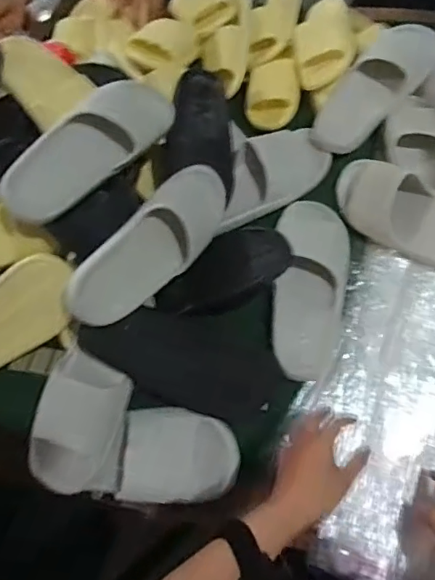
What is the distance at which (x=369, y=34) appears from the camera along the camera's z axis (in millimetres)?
799

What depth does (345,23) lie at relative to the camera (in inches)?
32.46

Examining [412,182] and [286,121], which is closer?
[412,182]

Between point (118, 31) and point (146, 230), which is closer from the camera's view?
point (146, 230)

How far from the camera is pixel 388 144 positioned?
76.4 centimetres

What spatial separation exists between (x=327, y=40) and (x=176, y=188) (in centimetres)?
41.2

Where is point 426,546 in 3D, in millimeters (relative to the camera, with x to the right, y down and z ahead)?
(246, 293, 590)

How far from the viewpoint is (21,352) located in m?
0.78

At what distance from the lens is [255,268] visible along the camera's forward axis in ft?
2.31

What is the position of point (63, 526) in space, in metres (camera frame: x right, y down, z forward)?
(-0.267, 0.423, 1.046)

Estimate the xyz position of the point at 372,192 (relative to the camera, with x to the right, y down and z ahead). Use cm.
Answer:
(23.9, -15.0, 72.4)

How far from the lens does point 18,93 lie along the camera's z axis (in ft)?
2.39

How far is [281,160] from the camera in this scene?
762 millimetres

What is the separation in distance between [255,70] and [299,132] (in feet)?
0.53

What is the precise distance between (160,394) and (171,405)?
0.02m

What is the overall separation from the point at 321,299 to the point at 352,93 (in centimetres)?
34.1

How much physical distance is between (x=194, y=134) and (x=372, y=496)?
55.7cm

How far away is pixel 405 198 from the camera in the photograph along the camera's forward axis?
679 mm

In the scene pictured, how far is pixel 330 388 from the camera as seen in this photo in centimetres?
67.9

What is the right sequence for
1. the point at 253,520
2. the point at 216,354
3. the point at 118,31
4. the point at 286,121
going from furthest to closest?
1. the point at 118,31
2. the point at 286,121
3. the point at 216,354
4. the point at 253,520

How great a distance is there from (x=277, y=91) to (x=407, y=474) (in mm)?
631

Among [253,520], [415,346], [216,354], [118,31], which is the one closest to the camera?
[253,520]
